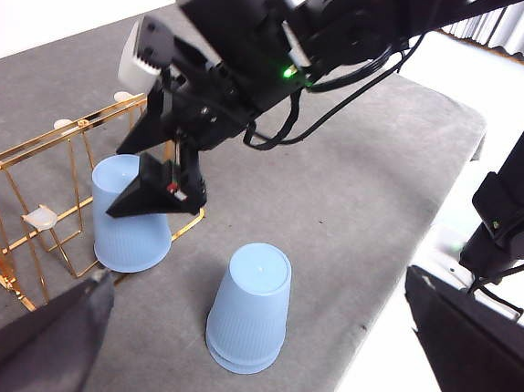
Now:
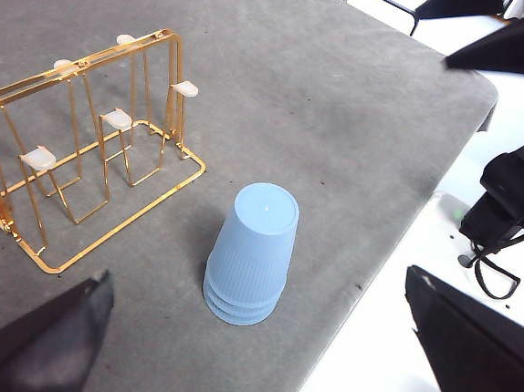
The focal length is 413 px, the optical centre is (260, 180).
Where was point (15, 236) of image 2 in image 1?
[18, 294]
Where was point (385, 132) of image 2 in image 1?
[379, 168]
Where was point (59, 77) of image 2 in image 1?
[60, 137]
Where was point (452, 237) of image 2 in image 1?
[452, 270]
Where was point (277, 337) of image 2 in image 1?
[284, 385]
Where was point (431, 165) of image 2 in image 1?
[426, 198]
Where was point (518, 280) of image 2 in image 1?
[520, 311]
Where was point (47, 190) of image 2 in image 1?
[48, 245]
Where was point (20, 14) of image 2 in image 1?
[21, 74]
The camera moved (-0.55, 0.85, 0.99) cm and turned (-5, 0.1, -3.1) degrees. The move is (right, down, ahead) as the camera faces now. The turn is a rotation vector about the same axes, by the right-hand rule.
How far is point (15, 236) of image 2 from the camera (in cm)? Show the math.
Match in image 1: (18, 294)
Lens distortion: small
Without the rotation = (18, 294) rotated by (5, -0.1, 3.1) degrees = (17, 243)
Shift in y = 243 - 236 = 7 px, too small to triangulate
Estimated depth ≈ 44.1 cm
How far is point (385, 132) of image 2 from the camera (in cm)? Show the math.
Match in image 1: (379, 168)
Lens distortion: small
Without the rotation = (379, 168) rotated by (5, -0.1, 3.1) degrees = (380, 138)
Shift in y = 138 - 132 = 6 px, too small to triangulate
Estimated depth ≈ 69.4 cm
